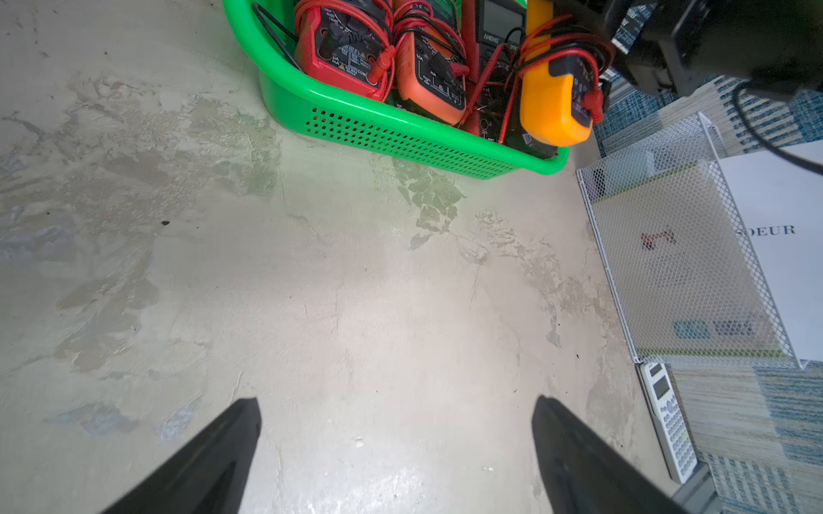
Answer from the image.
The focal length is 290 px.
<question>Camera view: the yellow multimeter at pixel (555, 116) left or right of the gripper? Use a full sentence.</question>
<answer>Relative to the end effector, the yellow multimeter at pixel (555, 116) falls on the right.</answer>
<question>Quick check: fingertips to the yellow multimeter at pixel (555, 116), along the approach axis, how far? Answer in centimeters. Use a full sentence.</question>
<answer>The yellow multimeter at pixel (555, 116) lies ahead of the gripper tips, along the gripper axis, by 14.2 centimeters.</answer>
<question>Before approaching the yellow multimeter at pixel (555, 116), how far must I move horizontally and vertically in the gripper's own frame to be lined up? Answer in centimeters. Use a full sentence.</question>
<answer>To line the gripper up with the yellow multimeter at pixel (555, 116) in its own frame, it should move 10.3 centimeters right and 7.6 centimeters up.</answer>
